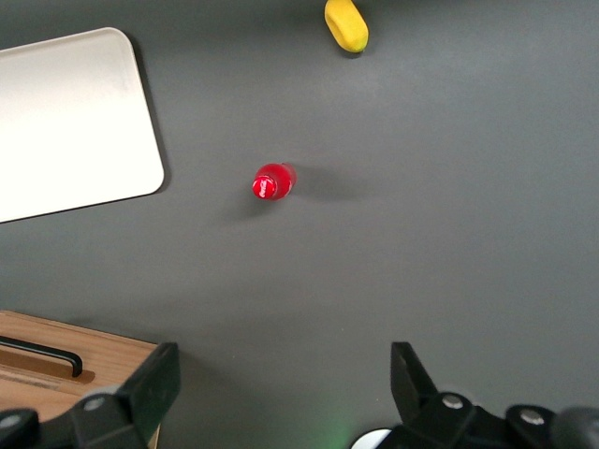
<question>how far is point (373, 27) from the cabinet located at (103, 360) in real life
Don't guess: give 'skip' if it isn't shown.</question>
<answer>70.6 centimeters.</answer>
